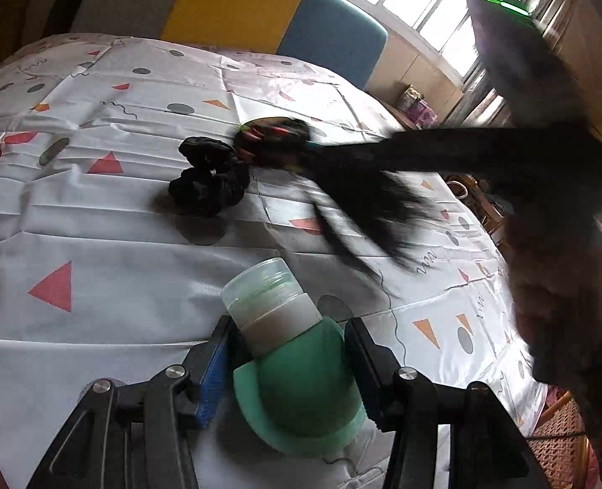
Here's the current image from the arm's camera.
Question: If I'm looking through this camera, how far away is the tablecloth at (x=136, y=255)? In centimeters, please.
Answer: ~11.4cm

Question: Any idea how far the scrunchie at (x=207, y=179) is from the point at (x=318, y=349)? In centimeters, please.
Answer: ~11.0cm

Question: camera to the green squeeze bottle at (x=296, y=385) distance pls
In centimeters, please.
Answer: ~8.9cm

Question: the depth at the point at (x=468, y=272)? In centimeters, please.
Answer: ~32.3cm

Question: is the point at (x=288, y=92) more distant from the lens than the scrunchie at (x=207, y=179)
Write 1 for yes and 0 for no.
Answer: 1

